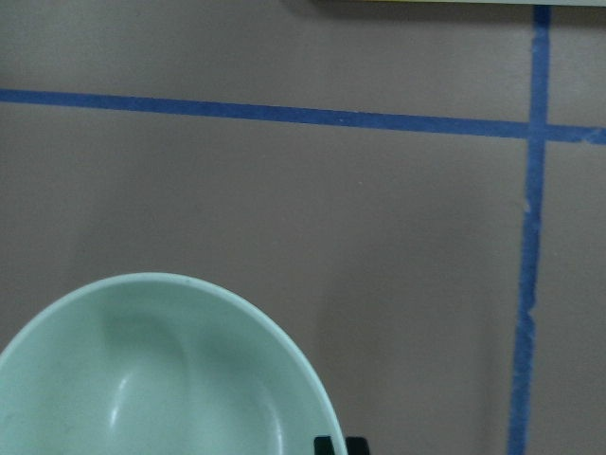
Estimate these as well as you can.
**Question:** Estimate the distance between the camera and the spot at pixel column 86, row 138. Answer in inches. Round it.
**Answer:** Close to 12 in.

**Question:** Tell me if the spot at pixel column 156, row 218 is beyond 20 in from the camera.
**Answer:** no

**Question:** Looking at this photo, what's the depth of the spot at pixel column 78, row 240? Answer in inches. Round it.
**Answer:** That's 11 in.

